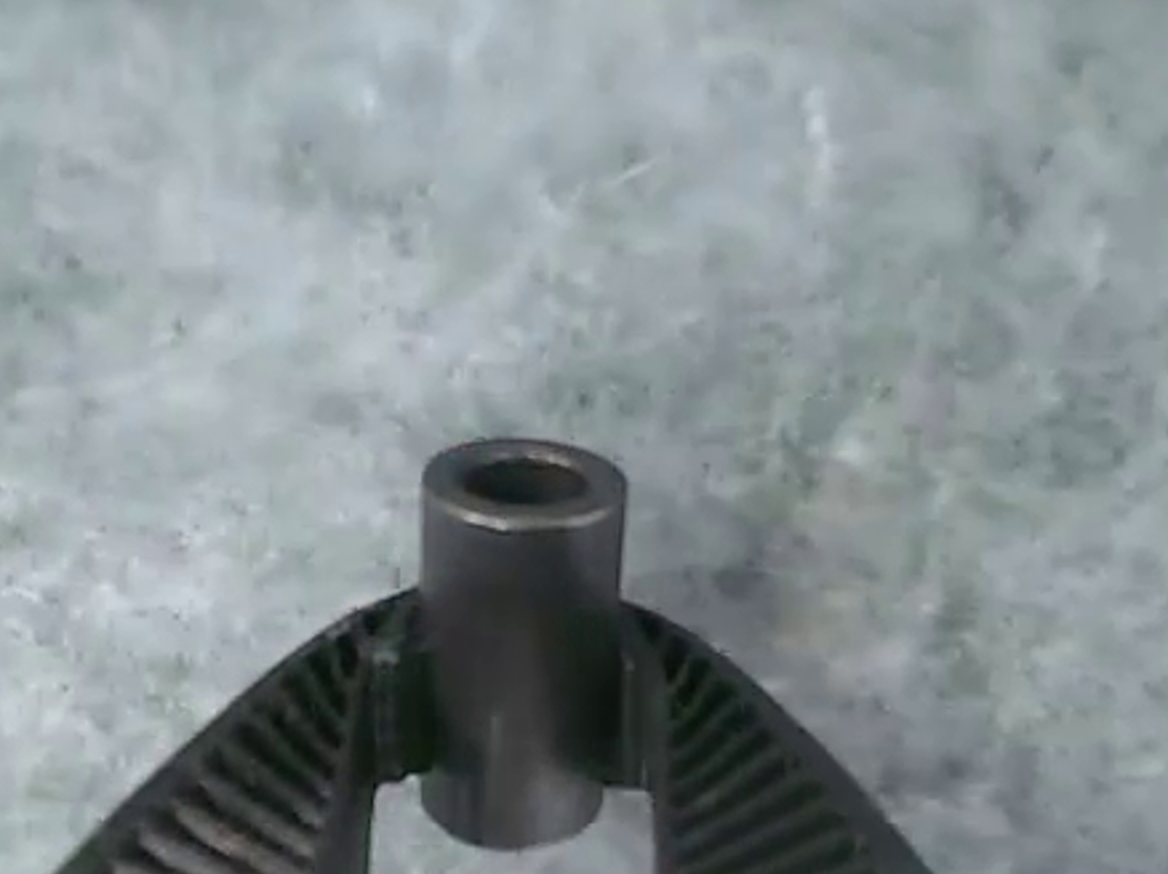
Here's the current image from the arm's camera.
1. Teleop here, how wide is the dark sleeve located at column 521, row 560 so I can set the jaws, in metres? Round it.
approximately 0.02 metres
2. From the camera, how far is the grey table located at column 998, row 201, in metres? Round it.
approximately 0.13 metres
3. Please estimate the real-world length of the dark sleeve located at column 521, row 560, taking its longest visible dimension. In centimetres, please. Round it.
approximately 4 centimetres
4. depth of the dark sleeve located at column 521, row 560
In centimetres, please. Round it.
approximately 10 centimetres
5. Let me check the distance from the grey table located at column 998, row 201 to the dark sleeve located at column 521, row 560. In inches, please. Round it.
approximately 3 inches
